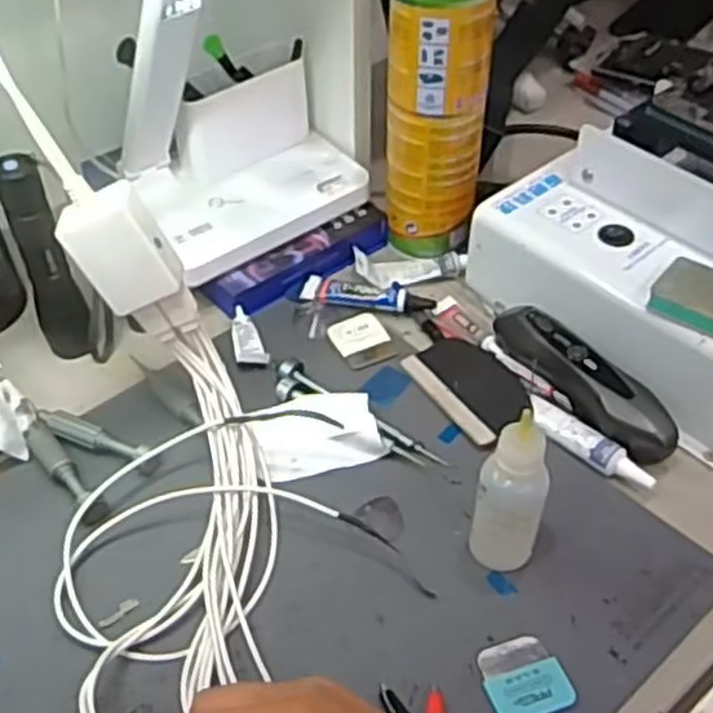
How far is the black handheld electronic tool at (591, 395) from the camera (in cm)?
53.8
